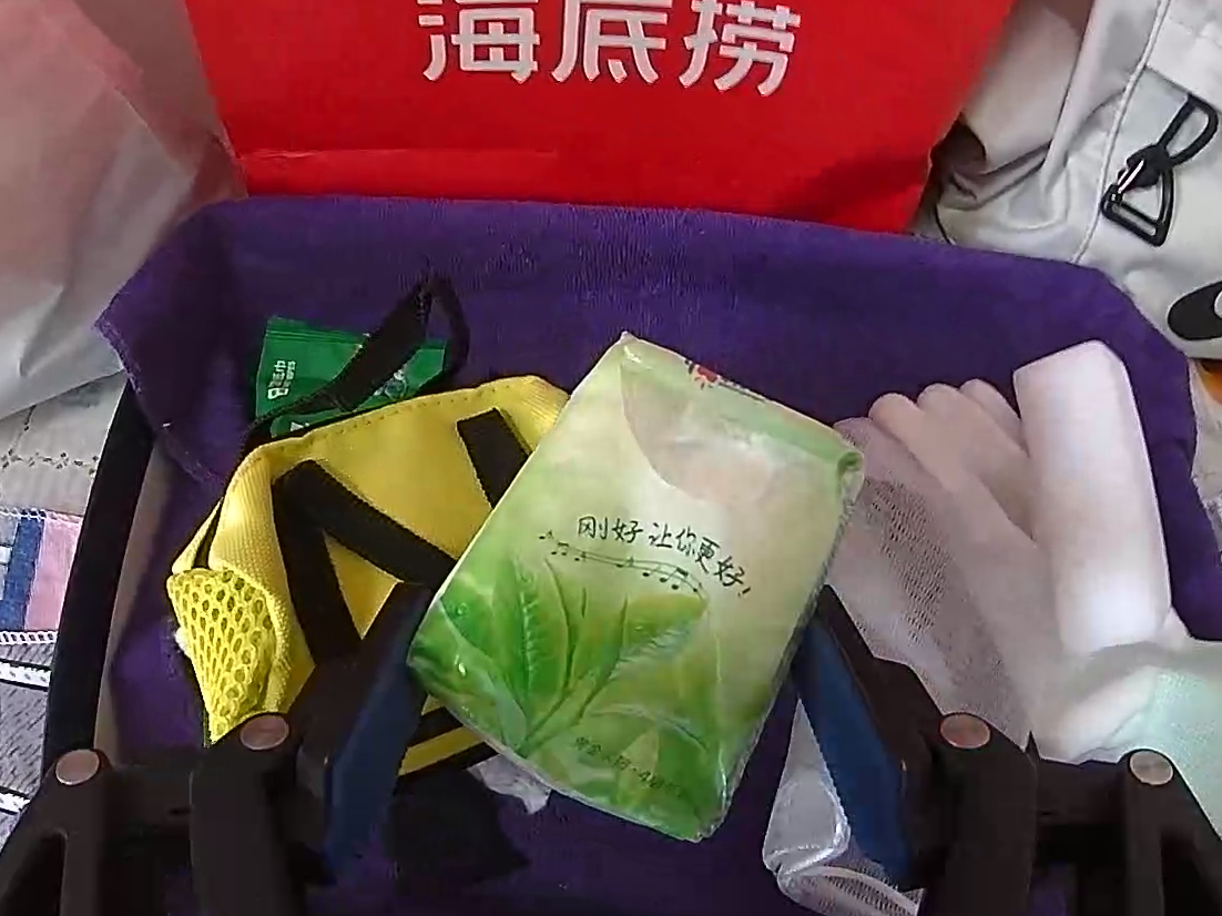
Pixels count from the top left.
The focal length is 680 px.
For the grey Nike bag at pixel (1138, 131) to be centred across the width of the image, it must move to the left.
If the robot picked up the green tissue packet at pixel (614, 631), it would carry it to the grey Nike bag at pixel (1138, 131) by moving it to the right in the frame.
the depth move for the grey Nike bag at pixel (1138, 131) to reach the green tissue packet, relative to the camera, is closer
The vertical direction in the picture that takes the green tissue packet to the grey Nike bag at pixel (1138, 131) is up.
